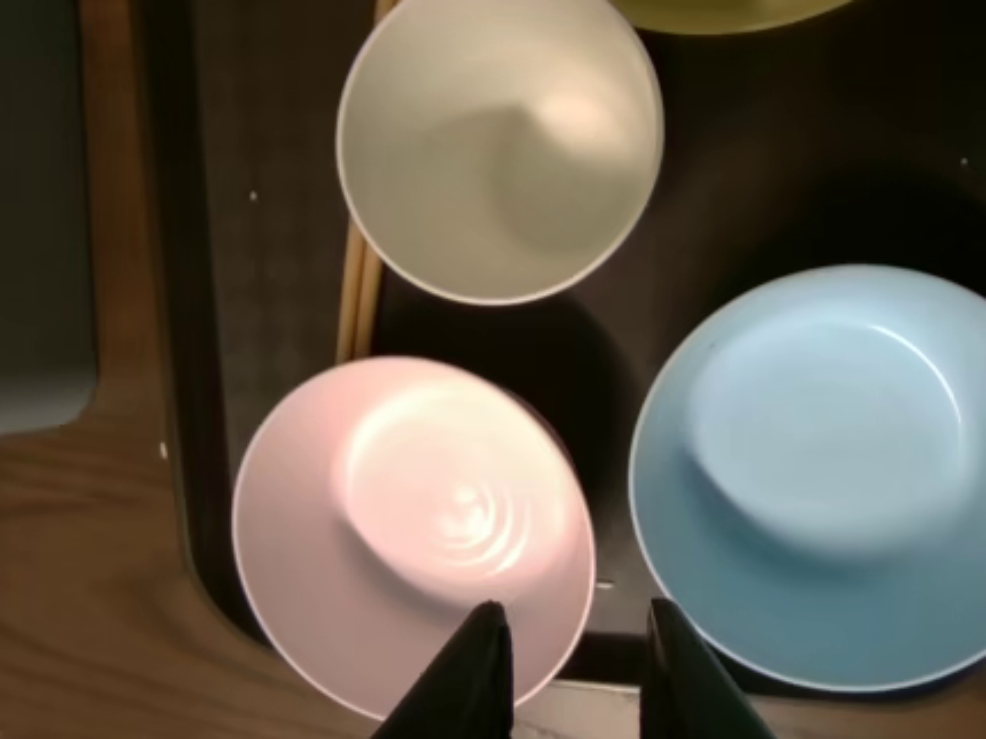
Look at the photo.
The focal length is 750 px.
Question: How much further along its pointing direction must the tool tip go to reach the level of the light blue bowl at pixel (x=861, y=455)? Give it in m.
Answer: 0.139 metres

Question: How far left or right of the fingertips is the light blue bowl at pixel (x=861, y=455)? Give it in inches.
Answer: right 3.7 inches

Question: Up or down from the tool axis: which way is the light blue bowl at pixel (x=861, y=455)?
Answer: down

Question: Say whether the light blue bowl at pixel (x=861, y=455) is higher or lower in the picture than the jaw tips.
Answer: higher

